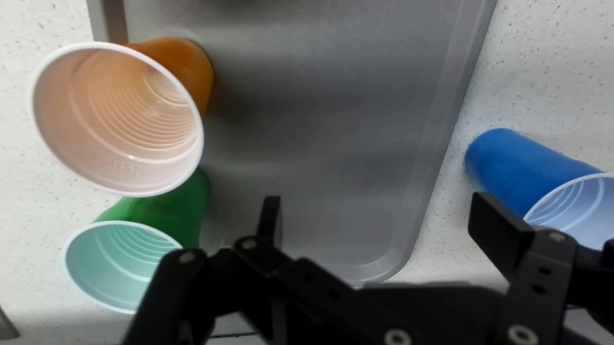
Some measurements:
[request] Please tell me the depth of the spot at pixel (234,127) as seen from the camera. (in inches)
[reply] It's roughly 12.9in from the lens.
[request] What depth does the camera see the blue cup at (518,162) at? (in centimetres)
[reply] Somewhere near 28.4cm.
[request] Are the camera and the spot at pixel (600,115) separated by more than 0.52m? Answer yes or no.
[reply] No
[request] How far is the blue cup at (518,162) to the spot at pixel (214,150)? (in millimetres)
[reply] I get 267mm.
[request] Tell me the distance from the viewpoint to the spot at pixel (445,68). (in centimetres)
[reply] 30.4cm from the camera.
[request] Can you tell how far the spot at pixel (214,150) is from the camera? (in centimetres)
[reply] The camera is 33.7cm from the spot at pixel (214,150).
